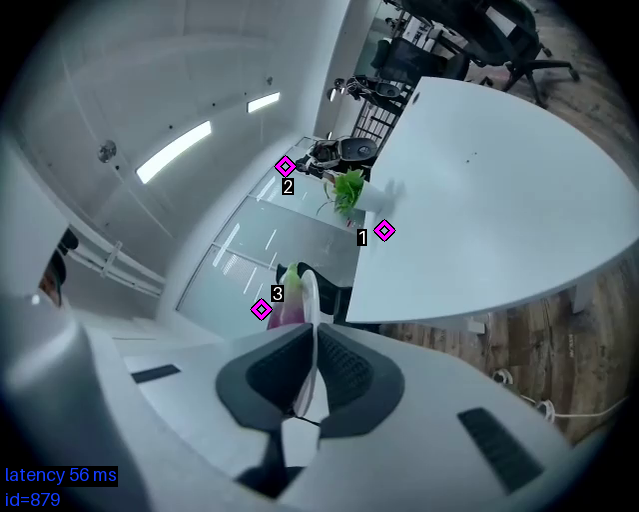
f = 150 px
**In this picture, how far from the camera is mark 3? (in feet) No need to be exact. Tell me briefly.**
Measured from the camera, mark 3 is 6 feet away.

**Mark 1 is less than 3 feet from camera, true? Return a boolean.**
true

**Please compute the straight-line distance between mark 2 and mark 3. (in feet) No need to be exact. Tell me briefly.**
The estimated distance from mark 3 to mark 2 is 10 feet.

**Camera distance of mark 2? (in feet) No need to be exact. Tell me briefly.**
The z-distance from the camera to mark 2 is 10 feet.

